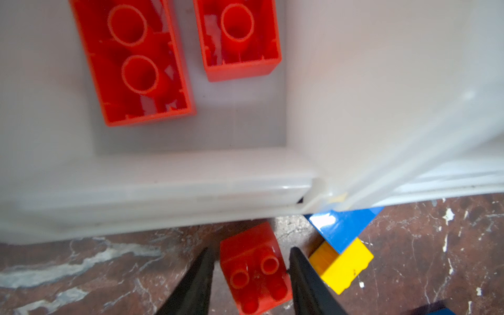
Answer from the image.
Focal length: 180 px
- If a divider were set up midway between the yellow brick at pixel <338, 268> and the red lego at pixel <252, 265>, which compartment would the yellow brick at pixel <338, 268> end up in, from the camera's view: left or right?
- right
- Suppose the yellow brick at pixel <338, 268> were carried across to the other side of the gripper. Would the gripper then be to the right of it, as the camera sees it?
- yes
